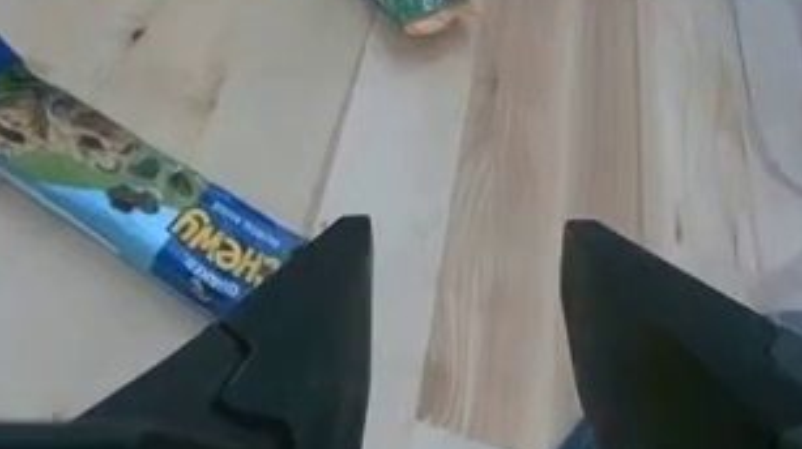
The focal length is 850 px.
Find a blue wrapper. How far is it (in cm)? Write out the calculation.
Position in the image: (181, 228)
Opposite edges: (67, 217), (127, 128)
Size in pixels = sqrt((127 - 67)^2 + (217 - 128)^2) = 107 px
Real size ≈ 3.0 cm
Distance = focal length * real size / size in pixels = 850 * 3.0 / 107 = 23.8 cm
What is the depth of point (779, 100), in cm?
40.7
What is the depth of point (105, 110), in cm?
27.0
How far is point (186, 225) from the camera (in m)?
0.240
